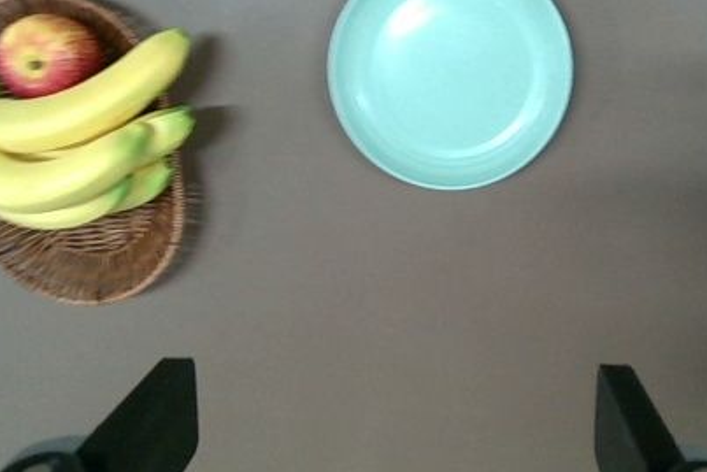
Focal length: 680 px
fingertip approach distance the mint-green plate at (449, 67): 42.2 cm.
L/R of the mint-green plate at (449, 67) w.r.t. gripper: Right.
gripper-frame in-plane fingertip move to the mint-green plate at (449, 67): Right: 1.7 cm and up: 9.2 cm.
